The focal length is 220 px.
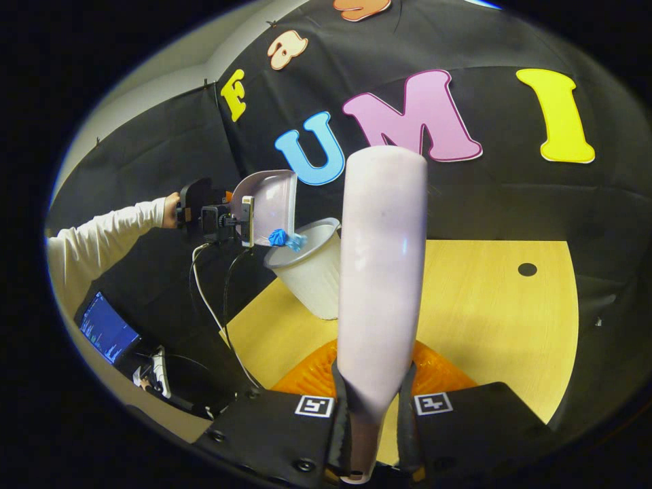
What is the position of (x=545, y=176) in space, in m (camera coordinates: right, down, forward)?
(0.522, -0.203, 0.303)

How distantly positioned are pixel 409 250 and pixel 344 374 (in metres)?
0.073

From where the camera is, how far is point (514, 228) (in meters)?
0.434

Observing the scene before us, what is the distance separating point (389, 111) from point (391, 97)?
0.159 feet

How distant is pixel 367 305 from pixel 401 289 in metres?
0.015

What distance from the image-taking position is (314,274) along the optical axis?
44.3 centimetres

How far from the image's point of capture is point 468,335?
306 mm

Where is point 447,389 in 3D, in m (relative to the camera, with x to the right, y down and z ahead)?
(0.046, 0.068, 0.060)

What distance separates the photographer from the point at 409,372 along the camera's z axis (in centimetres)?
8.0

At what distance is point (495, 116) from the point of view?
11.75 inches

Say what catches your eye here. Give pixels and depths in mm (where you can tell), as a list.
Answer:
- bin (311,272): 441 mm
- white sleeve (101,238)
- pale lilac broom (378,272): 80 mm
- tilted dustpan (267,200)
- lit screen (107,333)
- wooden desktop (494,318): 301 mm

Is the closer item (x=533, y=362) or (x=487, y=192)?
(x=533, y=362)

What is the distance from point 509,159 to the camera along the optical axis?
0.351 metres

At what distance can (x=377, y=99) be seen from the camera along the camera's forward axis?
1.470 feet

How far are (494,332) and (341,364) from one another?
37.0 centimetres

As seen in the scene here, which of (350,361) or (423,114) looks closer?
(350,361)

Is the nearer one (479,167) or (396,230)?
(396,230)

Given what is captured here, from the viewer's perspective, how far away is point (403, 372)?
80mm
